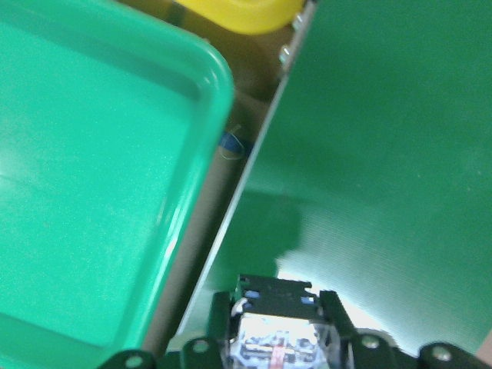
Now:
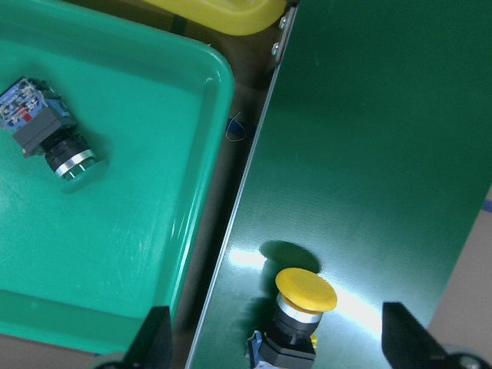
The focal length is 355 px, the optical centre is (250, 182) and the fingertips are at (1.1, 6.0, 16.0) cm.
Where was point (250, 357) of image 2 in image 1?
out of view
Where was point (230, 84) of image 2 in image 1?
[228, 90]
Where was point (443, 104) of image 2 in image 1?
out of view
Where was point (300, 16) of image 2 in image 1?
[318, 17]
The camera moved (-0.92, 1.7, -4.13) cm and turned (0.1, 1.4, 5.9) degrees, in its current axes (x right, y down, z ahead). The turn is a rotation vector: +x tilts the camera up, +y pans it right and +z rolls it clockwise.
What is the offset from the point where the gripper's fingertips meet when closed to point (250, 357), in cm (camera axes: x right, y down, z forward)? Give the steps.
In image 1: out of view, so can't triangulate
Estimated depth ≈ 23.5 cm
Right of the camera = (x - centre x) · depth / focal length = (250 - 250) · 23.5 / 355 = 0.0 cm
Down from the camera = (y - centre y) · depth / focal length = (357 - 182) · 23.5 / 355 = 11.6 cm
From the fingertips = (right, down, depth) - fingertips = (0.0, 11.6, 23.5) - (1.1, 6.0, 16.0) = (-1.1, 5.6, 7.5) cm
Would the fingertips close on that exact spot? no
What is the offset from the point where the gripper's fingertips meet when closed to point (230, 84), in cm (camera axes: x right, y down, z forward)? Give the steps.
In image 1: (228, 90)
Lens distortion: small
With the camera's turn undone = (228, 90) rotated by (-0.1, -1.4, -5.9) degrees = (210, 94)
Shift in x = 210 - 230 = -20 px
Pixels from centre = 210 - 250 = -40 px
Depth = (focal length · move right - pixels from centre · move ahead) / shift = (355 · (-0.92) - (-40) · (-4.13)) / (-20) = (-326.6 - 165.2) / (-20) = -491.8 / (-20) = 24.6 cm
Right of the camera = (x - centre x) · depth / focal length = (230 - 250) · 24.6 / 355 = -1.4 cm
Down from the camera = (y - centre y) · depth / focal length = (84 - 182) · 24.6 / 355 = -6.8 cm
From the fingertips = (right, down, depth) - fingertips = (-1.4, -6.8, 24.6) - (1.1, 6.0, 16.0) = (-2.5, -12.8, 8.6) cm
Would the fingertips close on that exact spot? no
